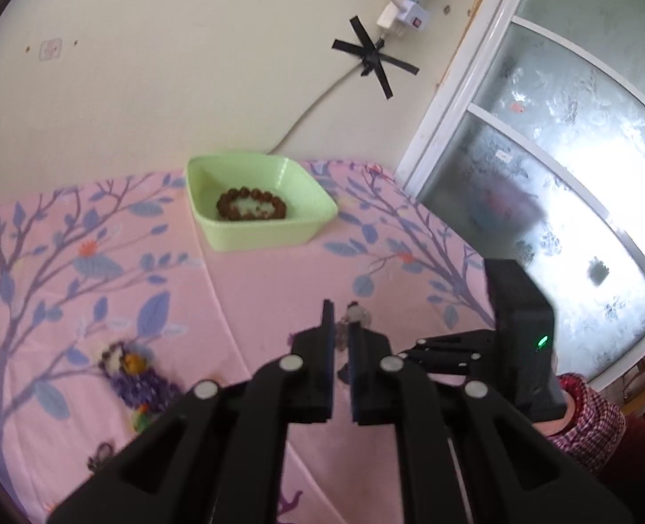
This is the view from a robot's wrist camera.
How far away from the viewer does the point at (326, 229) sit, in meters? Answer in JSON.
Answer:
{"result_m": 0.391}
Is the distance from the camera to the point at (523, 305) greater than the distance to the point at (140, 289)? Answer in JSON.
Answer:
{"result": false}
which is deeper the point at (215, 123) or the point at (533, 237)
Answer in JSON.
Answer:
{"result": "point at (533, 237)"}
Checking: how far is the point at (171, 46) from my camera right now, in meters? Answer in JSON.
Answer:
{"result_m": 0.218}
